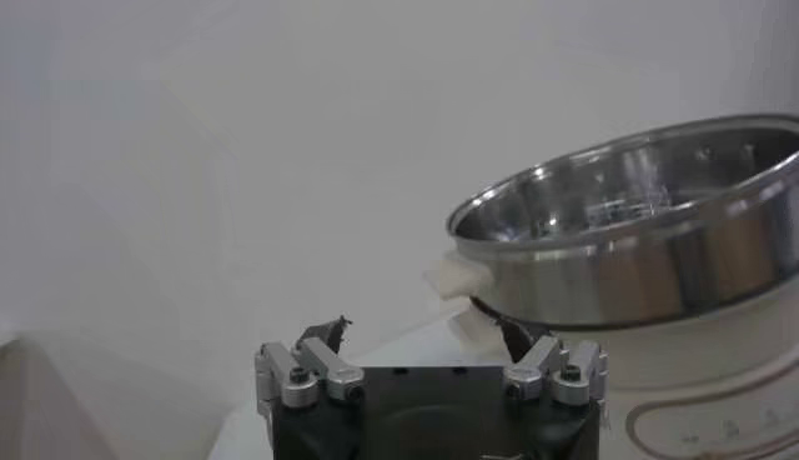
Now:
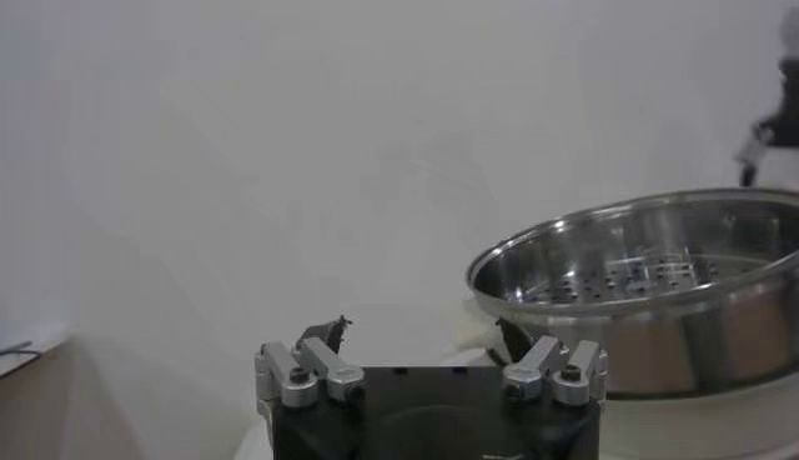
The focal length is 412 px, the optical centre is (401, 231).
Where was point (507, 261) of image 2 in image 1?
[488, 212]
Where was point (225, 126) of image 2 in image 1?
[174, 94]
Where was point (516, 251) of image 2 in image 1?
[496, 202]
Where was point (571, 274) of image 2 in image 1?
[552, 222]
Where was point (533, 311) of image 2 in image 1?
[518, 249]
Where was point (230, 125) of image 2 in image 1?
[180, 92]
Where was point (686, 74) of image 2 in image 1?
[650, 20]
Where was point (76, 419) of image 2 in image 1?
[35, 424]
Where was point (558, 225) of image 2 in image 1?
[538, 173]
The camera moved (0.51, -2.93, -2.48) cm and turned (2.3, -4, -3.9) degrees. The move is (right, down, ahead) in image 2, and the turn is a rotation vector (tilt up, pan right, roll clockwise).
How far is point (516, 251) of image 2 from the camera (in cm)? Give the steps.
Same point in image 1: (496, 202)
Lens distortion: small
With the camera's turn undone = (496, 202) rotated by (-2.3, 4, 3.9) degrees = (528, 226)
Disparity in y = 226 - 251 = -25 px
Pixels from centre = 226 - 231 = -5 px
Depth = (focal length * move down - pixels from centre * move ahead) / disparity = (412 * (-2.93) - (-5) * (-2.48)) / (-25) = (-1207.16 - 12.4) / (-25) = -1219.56 / (-25) = 48.8 cm
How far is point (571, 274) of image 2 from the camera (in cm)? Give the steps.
Same point in image 1: (552, 222)
Lens distortion: small
With the camera's turn undone = (552, 222) rotated by (-2.3, 4, 3.9) degrees = (585, 250)
Disparity in y = 250 - 274 = -24 px
Pixels from centre = 250 - 231 = 19 px
Depth = (focal length * move down - pixels from centre * move ahead) / disparity = (412 * (-2.93) - 19 * (-2.48)) / (-24) = (-1207.16 - (-47.12)) / (-24) = -1160.04 / (-24) = 48.3 cm
